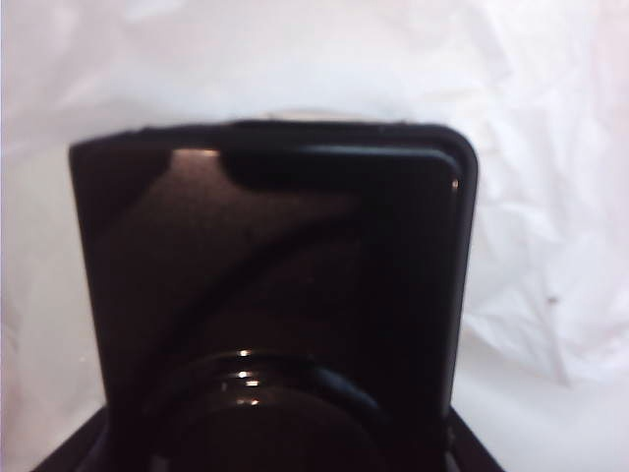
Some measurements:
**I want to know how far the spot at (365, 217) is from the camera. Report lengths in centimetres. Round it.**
8 cm

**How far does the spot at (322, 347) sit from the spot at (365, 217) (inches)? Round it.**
1 in

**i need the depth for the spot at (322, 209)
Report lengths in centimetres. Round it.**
8 cm

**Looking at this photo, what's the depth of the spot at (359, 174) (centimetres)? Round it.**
7 cm

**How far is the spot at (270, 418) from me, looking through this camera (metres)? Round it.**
0.08 m

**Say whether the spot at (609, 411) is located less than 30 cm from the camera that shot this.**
yep

